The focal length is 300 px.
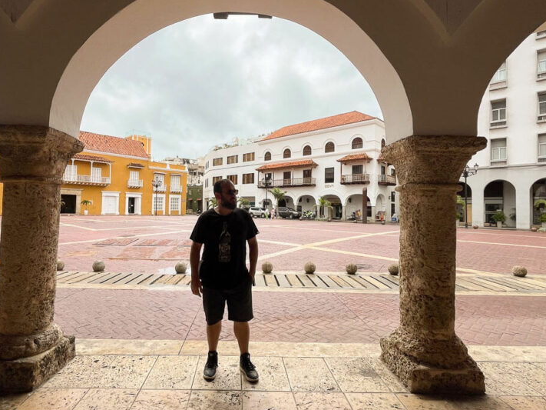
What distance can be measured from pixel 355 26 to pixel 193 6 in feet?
5.49

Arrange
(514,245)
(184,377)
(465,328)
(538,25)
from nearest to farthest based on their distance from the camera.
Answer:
(184,377) → (538,25) → (465,328) → (514,245)

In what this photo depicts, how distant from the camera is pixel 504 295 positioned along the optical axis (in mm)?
5917

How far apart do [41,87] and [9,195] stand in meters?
0.99

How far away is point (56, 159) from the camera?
100 inches

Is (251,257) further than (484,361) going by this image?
No

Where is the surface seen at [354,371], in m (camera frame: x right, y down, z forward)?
(0.71, 1.50, 2.82)

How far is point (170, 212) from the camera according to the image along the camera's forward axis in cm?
4177

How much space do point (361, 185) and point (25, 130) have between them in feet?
108

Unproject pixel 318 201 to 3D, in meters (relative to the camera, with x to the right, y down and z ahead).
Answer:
(5.10, -0.37, 36.55)

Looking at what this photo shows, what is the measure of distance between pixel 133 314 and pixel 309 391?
2825mm

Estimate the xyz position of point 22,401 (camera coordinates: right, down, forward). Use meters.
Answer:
(-1.90, 1.48, 2.07)

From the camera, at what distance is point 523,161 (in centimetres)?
2458

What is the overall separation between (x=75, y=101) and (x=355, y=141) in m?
33.5

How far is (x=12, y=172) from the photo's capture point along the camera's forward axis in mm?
2370

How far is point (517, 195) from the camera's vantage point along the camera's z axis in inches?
973

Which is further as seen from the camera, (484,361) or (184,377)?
(484,361)

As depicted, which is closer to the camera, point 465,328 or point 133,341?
point 133,341

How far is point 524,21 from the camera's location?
2.93m

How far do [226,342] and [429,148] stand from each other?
9.26 feet

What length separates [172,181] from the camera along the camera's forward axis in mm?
41735

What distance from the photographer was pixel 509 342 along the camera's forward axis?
3.91 m

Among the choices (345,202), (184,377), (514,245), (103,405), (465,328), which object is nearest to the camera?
(103,405)
